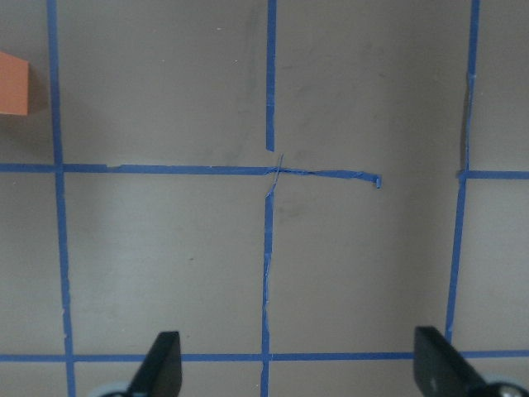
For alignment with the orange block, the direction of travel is left.
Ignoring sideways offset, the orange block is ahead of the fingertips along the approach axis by 25.4 cm.
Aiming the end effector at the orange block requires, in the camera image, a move up.
